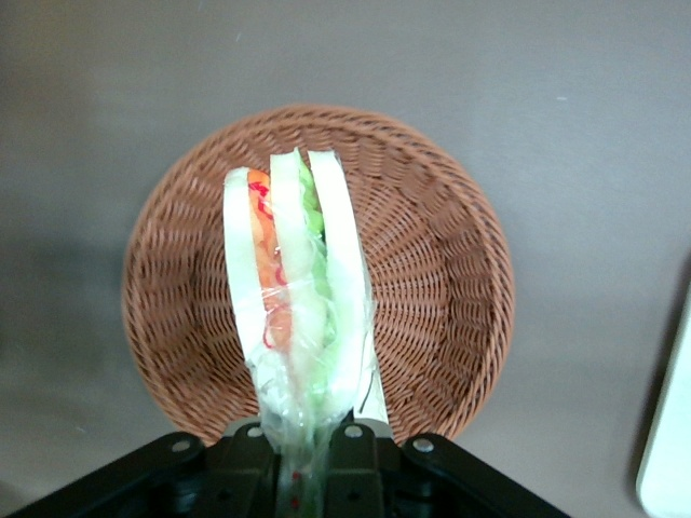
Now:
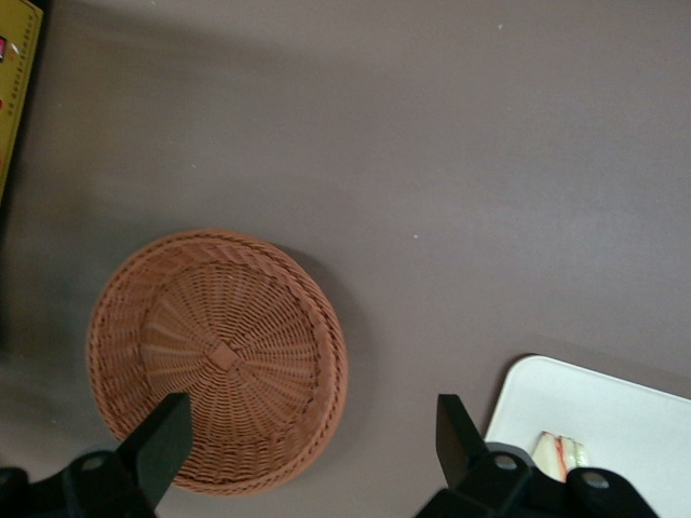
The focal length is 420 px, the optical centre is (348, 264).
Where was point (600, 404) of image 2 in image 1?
out of view
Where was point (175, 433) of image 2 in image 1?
on the gripper
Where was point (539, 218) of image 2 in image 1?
out of view
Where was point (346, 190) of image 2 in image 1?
[461, 45]
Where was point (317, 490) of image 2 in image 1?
hidden
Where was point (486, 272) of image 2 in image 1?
[659, 135]
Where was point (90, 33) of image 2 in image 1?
out of view
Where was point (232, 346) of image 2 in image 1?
hidden
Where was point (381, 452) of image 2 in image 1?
[536, 395]
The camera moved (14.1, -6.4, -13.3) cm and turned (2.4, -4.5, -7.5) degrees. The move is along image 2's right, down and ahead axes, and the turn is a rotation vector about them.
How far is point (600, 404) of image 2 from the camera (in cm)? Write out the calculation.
In image 1: out of view, so can't triangulate
Depth by eye ≈ 45.3 cm
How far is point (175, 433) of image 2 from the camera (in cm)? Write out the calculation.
In image 1: it moves with the camera, so can't triangulate
Depth by eye ≈ 13.5 cm
